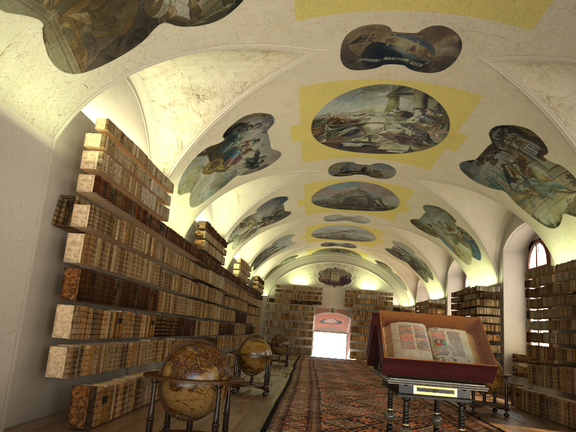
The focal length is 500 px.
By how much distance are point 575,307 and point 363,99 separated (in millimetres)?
7070

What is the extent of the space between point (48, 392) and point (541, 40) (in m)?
10.4

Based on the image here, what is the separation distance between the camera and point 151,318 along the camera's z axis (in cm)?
1093

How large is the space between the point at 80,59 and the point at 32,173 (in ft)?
5.85

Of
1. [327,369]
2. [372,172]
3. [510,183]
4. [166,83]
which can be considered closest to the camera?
[166,83]

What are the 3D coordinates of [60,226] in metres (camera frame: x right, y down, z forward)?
(-3.58, 0.01, 7.85)

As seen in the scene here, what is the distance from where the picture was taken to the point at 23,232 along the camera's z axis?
22.8 ft

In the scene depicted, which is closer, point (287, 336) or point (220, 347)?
point (220, 347)

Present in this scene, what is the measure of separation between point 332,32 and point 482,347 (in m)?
6.65

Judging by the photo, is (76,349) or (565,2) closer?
(76,349)

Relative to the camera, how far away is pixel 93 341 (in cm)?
957

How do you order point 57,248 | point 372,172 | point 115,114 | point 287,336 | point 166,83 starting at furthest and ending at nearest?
point 287,336 → point 372,172 → point 166,83 → point 115,114 → point 57,248

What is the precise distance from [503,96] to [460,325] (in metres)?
7.02

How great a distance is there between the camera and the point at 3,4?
223 inches

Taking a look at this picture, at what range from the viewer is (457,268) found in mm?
26417

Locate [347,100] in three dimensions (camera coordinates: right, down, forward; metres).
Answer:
(1.51, -3.18, 12.67)

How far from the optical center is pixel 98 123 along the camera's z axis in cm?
810

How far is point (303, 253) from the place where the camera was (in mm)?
35773

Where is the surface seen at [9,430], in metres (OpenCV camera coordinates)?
(-3.83, 2.81, 6.86)

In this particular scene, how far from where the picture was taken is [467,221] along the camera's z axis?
18.8m

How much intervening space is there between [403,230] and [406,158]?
981 centimetres

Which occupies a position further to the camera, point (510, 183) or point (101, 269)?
point (510, 183)

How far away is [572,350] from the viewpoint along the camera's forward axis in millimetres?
11681
